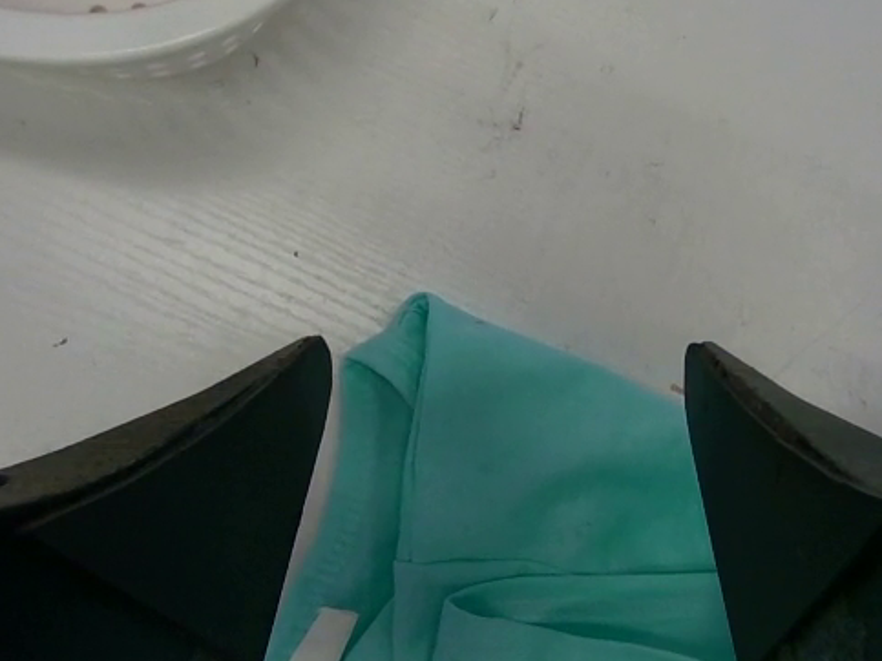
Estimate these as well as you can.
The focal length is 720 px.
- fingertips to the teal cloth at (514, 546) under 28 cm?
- Yes
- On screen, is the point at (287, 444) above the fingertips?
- No
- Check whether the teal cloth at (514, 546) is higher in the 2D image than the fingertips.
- No
